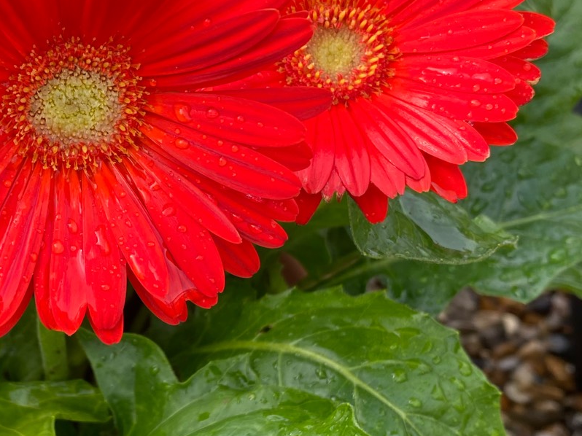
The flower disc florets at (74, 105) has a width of 1 inch.
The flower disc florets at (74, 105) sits 11 inches from the camera.
